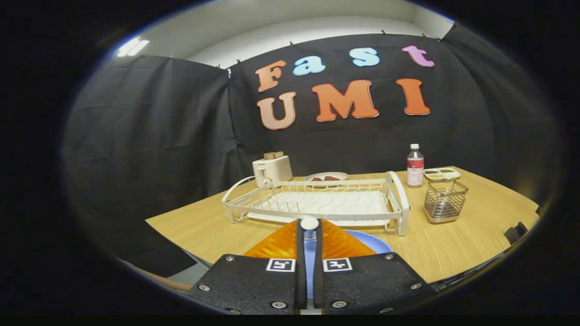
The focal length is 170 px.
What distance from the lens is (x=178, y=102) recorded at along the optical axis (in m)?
0.858

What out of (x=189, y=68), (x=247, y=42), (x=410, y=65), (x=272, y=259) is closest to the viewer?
(x=272, y=259)

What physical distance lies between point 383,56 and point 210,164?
1.341 metres

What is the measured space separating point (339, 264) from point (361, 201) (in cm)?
45.0

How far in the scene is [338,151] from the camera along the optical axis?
91.3 centimetres

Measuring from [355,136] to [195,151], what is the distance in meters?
0.963

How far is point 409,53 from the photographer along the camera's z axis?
61.6 cm

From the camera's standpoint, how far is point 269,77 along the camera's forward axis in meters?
1.023

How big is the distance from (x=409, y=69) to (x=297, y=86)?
704mm

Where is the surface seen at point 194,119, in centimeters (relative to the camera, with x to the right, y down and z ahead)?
(-62.9, -31.8, 96.4)

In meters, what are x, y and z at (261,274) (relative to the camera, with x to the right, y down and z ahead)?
(-0.015, 0.060, 0.064)

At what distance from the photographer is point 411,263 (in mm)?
183

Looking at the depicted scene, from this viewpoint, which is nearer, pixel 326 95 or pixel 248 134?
pixel 326 95

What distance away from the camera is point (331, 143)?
92.4 cm

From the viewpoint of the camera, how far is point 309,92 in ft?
3.043

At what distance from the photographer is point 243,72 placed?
111.0cm

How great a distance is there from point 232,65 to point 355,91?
45.10 inches

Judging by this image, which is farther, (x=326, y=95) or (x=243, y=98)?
(x=243, y=98)

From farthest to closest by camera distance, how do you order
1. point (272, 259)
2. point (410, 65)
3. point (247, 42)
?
point (247, 42)
point (410, 65)
point (272, 259)

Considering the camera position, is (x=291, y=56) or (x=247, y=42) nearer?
(x=291, y=56)

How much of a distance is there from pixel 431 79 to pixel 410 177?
73.1cm

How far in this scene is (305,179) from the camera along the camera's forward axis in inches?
32.02

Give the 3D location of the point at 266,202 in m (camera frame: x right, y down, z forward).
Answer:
(-0.087, 0.164, 0.595)
